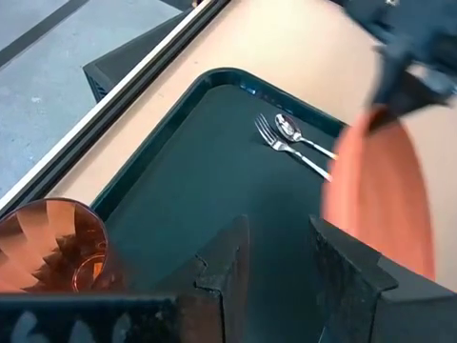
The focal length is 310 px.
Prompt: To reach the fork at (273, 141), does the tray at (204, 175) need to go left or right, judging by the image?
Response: right

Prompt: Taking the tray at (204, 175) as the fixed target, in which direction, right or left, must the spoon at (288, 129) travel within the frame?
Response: left

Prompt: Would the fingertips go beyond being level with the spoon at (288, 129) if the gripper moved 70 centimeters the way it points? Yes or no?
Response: yes

